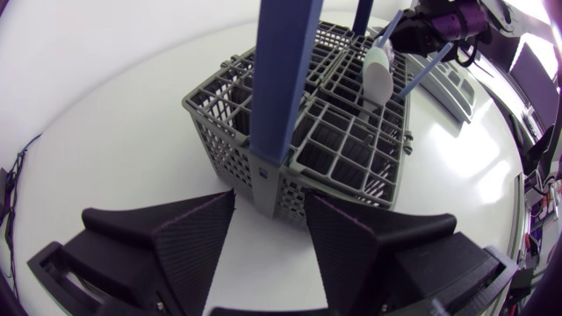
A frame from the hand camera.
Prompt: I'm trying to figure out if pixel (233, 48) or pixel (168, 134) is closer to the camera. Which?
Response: Pixel (168, 134).

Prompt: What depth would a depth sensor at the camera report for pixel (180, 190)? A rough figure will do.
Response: Approximately 8 inches.

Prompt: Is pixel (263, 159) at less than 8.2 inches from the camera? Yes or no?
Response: Yes.

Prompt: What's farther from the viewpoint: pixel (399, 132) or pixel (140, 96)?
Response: Pixel (140, 96).

